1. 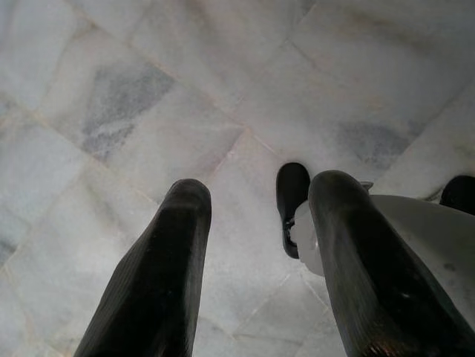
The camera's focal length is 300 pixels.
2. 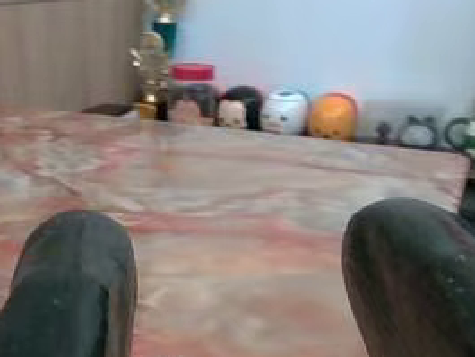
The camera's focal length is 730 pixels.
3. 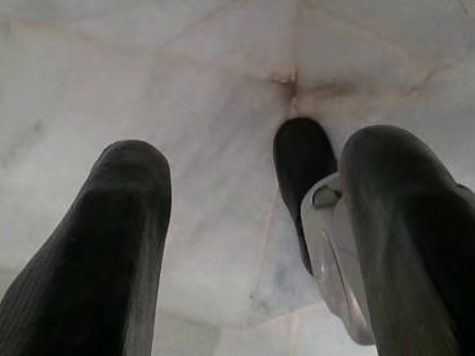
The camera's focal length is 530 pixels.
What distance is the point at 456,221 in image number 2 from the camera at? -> 9.2 centimeters
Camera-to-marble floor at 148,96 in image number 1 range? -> 66.1 centimeters
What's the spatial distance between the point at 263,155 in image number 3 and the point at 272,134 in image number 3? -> 2.8 centimeters
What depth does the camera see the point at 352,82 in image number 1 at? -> 61.2 centimeters
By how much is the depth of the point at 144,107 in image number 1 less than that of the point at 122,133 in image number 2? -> 32.1 centimeters
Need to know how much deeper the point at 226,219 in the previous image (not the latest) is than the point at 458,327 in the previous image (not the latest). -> 59.6 centimeters
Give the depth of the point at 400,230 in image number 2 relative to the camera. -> 9.2 centimeters
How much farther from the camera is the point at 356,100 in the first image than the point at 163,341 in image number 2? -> 17.4 centimeters
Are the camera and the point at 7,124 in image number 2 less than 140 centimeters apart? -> yes
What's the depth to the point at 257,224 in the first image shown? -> 65.1 centimeters
